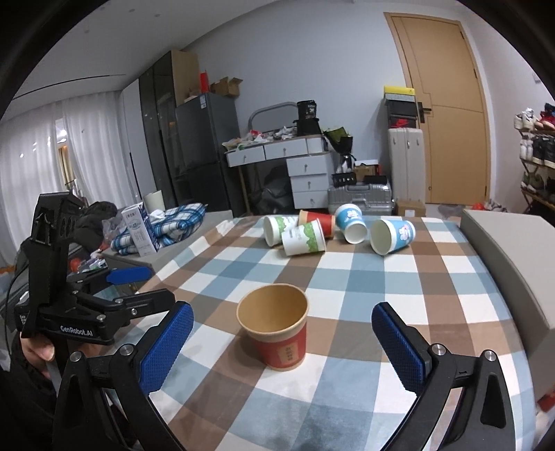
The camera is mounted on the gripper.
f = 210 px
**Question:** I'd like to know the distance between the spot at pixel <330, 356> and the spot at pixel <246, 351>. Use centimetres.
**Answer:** roughly 10.2 centimetres

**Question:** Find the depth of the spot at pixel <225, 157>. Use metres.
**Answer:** roughly 1.940 metres

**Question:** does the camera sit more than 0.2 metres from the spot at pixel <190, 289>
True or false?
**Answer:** true

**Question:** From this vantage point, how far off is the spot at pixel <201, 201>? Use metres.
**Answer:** roughly 2.163 metres

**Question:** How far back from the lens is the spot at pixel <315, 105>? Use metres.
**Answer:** roughly 1.456 metres

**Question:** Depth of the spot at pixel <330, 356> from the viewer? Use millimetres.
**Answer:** roughly 211 millimetres

